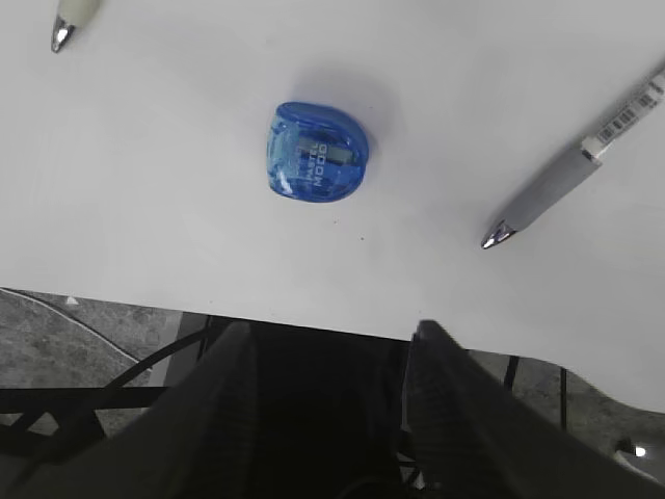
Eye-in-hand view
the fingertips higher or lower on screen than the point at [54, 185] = Lower
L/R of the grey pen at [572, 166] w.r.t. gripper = Right
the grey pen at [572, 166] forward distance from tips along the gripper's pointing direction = 85 mm
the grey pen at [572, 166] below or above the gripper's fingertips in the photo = Above
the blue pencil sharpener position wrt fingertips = 3 mm left, 21 mm up and 94 mm forward
